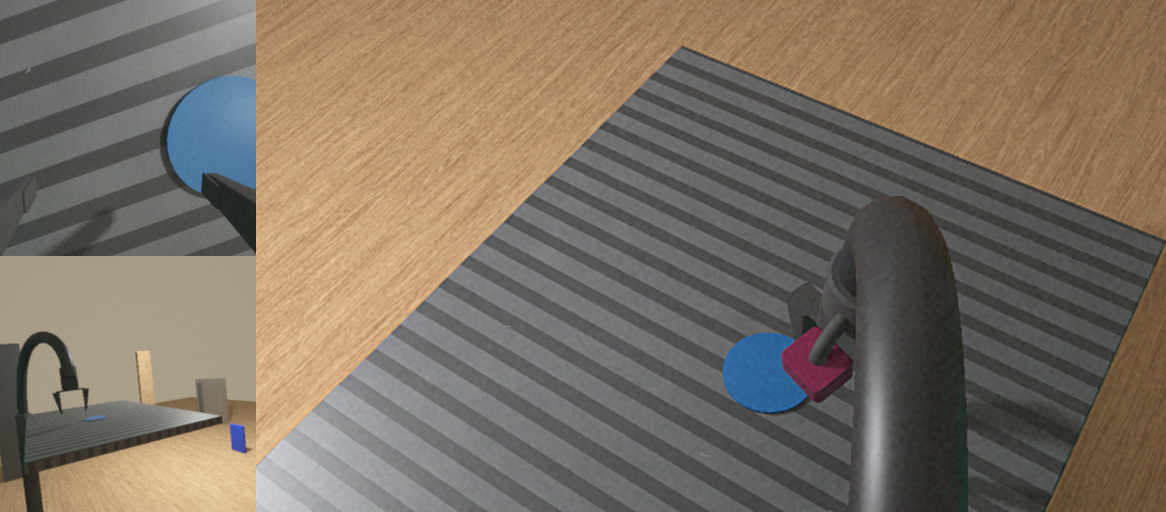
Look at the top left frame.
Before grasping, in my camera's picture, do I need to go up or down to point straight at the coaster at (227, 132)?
up
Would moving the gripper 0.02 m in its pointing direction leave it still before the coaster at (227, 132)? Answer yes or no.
yes
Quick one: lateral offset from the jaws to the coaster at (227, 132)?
0.087 m right
